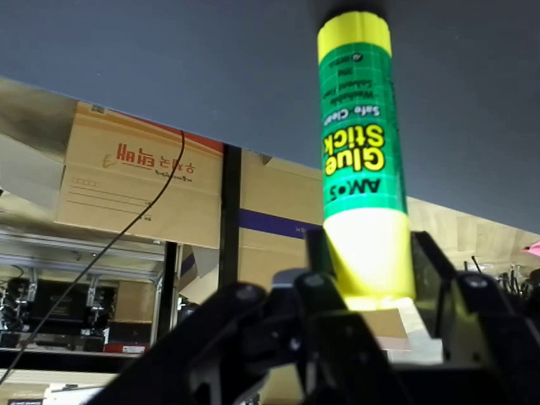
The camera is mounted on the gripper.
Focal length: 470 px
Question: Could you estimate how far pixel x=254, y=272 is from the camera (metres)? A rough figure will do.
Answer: 1.29 m, roughly.

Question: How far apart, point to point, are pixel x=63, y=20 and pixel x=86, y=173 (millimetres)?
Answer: approx 1059 mm

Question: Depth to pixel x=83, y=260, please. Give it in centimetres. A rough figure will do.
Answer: Close to 257 cm.

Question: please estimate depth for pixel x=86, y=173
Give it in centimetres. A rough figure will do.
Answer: Somewhere near 119 cm.

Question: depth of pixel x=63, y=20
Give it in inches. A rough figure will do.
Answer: Approximately 8 in.

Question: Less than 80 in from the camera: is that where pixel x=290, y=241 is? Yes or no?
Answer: yes

